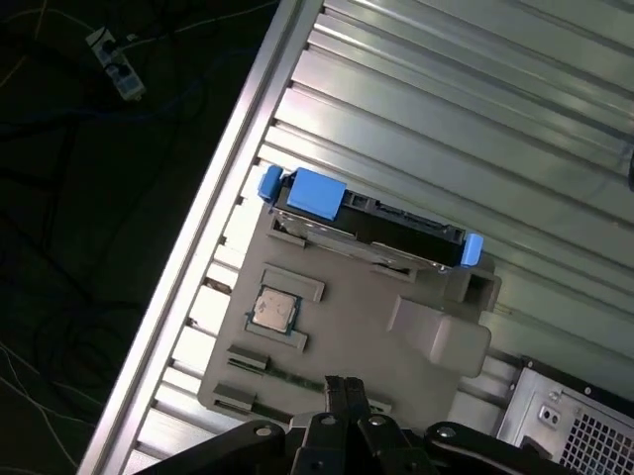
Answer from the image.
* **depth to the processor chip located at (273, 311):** 13.4 inches
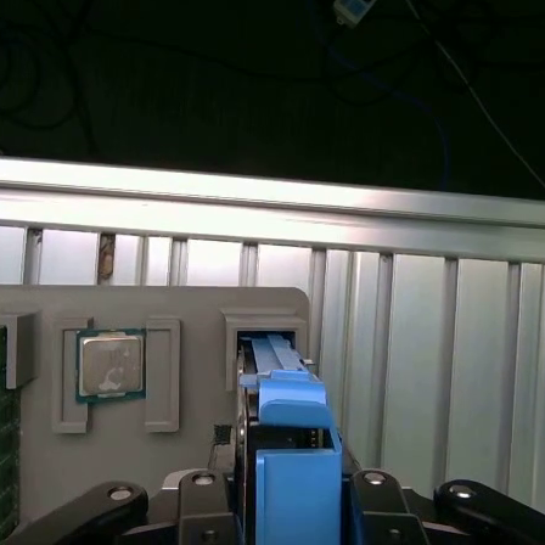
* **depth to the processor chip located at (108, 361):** 9.9 inches
